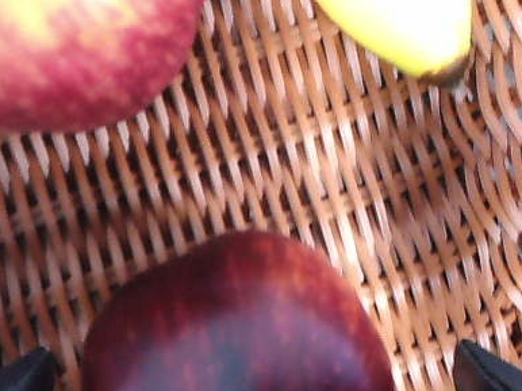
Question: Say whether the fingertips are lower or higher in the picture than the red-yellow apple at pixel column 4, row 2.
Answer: The fingertips are lower in the picture.

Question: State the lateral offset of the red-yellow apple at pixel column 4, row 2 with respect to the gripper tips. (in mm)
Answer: Just about 39 mm left.

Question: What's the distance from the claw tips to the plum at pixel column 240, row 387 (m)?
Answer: Close to 0.026 m.

